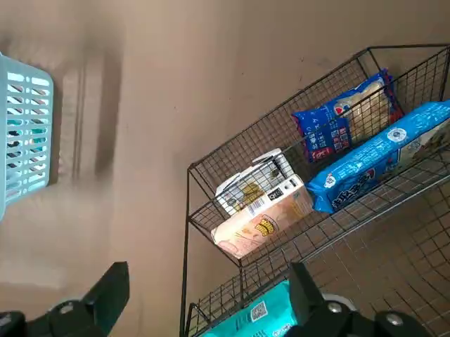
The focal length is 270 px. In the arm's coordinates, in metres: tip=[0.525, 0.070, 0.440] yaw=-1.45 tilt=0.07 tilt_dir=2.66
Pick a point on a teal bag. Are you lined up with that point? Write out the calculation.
Teal bag: pixel (253, 316)
Where the gripper would land: (230, 160)
Offset right in the picture ≈ 0.029 m
Offset up in the picture ≈ -0.082 m
Picture right, in the arm's axes = (cos(yaw), sin(yaw)) = (cos(-1.45), sin(-1.45)) = (0.121, -0.993)
Picture up, in the arm's axes = (-sin(yaw), cos(yaw)) = (0.993, 0.121)
Move = offset right * picture right + offset up * picture up = 0.029 * (0.121, -0.993) + (-0.082) * (0.993, 0.121) = (-0.078, -0.039) m
Goal = tip + move = (0.525, 0.070) + (-0.078, -0.039) = (0.447, 0.031) m
Length of the move = sqrt((-0.078)^2 + (-0.039)^2) = 0.087 m
Lined up (within 0.02 m)? 0.087 >= 0.02, so no
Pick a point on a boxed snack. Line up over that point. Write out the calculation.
Boxed snack: pixel (263, 204)
Where the gripper would land: (230, 160)
Offset right in the picture ≈ 0.052 m
Offset up in the picture ≈ -0.036 m
Picture right, in the arm's axes = (cos(yaw), sin(yaw)) = (cos(-1.45), sin(-1.45)) = (0.121, -0.993)
Picture up, in the arm's axes = (-sin(yaw), cos(yaw)) = (0.993, 0.121)
Move = offset right * picture right + offset up * picture up = 0.052 * (0.121, -0.993) + (-0.036) * (0.993, 0.121) = (-0.029, -0.056) m
Goal = tip + move = (0.525, 0.070) + (-0.029, -0.056) = (0.496, 0.014) m
Length of the move = sqrt((-0.029)^2 + (-0.056)^2) = 0.063 m
Lined up to begin with (within 0.02 m)? 0.063 >= 0.02, so no
